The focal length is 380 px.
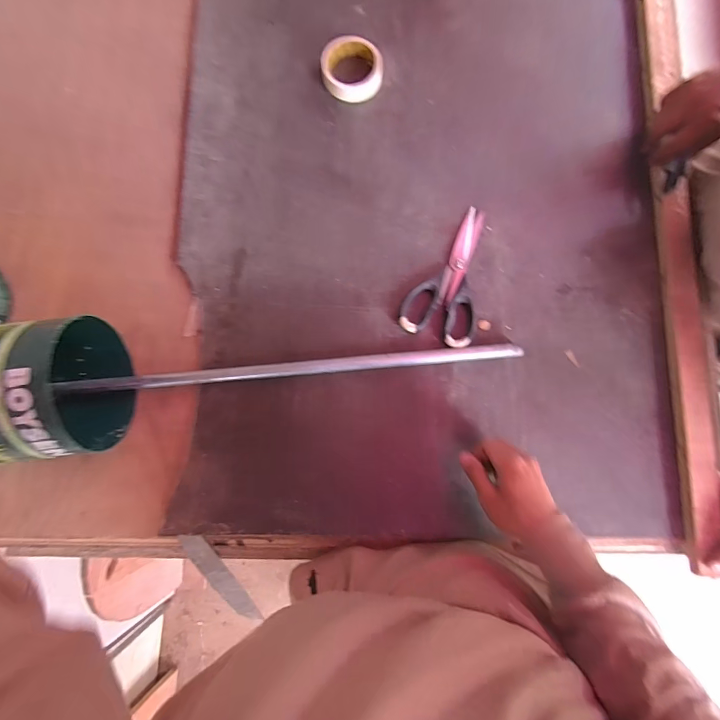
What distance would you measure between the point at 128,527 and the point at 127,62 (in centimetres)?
71.9

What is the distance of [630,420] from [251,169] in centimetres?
67.6

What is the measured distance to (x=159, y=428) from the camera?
55.1cm

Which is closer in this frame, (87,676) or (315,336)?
(87,676)

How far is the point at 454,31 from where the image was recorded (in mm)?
627

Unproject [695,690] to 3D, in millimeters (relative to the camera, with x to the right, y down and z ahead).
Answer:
(283, 279, 325)

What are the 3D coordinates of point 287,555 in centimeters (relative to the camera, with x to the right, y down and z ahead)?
(-10.4, 27.8, 54.8)

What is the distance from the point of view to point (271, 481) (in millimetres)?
525

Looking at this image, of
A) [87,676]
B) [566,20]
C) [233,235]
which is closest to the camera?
[87,676]

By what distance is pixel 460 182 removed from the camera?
598 millimetres

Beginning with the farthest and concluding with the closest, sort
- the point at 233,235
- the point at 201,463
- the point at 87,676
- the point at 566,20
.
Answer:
the point at 566,20 > the point at 233,235 > the point at 201,463 > the point at 87,676

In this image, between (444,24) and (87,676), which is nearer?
(87,676)

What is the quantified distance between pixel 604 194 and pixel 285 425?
60.0 centimetres

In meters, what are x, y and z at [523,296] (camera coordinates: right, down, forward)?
(0.244, -0.095, 0.575)

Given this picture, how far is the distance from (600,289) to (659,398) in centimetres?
17.5

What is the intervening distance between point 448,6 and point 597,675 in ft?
2.997

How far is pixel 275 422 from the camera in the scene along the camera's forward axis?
0.539 metres

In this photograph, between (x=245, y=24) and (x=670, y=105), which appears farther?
(x=245, y=24)

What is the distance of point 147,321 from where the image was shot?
559 mm

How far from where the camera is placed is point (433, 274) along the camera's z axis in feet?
1.865

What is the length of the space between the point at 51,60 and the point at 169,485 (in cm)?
70.0

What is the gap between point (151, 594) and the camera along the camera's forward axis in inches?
43.77

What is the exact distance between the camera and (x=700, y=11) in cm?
180.9
